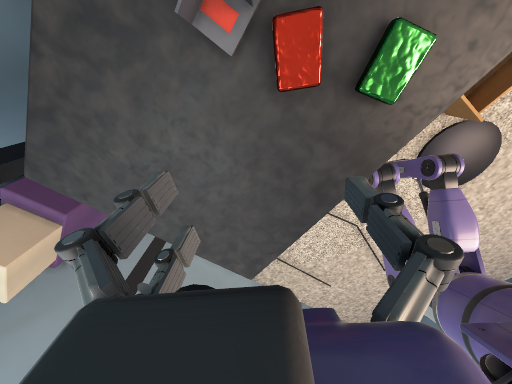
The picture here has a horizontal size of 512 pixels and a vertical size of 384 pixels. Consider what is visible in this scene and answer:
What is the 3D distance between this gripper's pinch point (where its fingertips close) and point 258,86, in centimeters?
30.0

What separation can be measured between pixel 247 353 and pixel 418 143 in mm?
1493

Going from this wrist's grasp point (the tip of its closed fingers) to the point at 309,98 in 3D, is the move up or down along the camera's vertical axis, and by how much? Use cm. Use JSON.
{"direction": "up", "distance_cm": 19.1}

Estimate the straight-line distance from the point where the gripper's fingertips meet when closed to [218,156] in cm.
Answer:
31.7

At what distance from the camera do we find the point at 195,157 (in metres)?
0.45

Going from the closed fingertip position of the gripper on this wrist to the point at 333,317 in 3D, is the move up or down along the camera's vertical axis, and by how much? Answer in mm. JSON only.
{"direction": "down", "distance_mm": 24}

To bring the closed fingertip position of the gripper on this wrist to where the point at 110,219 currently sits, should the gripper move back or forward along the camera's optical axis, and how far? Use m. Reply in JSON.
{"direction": "back", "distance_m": 0.058}

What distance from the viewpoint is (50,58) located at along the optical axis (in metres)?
0.36

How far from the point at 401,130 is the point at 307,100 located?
0.21m

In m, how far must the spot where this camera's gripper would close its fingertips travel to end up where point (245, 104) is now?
0.30

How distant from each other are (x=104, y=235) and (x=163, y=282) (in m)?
0.05

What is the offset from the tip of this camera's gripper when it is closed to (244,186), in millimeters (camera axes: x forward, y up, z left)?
(330, 20, 34)

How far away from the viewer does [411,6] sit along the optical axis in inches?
11.94

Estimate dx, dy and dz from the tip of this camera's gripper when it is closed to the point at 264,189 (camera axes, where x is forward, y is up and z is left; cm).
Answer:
(33.2, 1.2, -1.7)

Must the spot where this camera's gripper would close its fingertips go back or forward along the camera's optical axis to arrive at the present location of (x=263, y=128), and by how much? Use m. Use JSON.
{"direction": "forward", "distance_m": 0.254}

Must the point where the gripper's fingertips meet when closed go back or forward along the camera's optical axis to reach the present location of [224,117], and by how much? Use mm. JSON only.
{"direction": "forward", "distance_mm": 245}

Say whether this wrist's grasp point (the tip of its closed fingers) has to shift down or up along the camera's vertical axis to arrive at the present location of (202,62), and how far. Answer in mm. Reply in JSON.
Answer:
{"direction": "up", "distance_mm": 245}

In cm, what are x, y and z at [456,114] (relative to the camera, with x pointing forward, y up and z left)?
(95.7, 39.0, -100.8)

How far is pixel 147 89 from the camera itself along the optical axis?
377mm

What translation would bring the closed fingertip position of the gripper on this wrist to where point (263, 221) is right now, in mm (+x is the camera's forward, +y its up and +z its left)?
(387, -78, -17)
